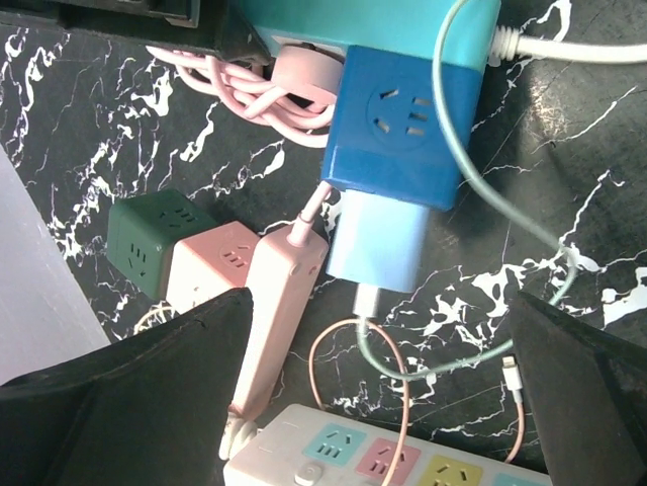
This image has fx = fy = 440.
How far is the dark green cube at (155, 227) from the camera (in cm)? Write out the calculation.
True span ≈ 7.2 cm
Edge pixels: (122, 273), (180, 193)
Span in pixels = √((180 - 122)² + (273 - 193)²) = 99 px
Distance = focal length · true span / span in pixels = 440 · 7.2 / 99 = 32.0 cm
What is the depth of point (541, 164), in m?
0.23
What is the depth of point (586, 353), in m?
0.09
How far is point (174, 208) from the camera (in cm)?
32.2
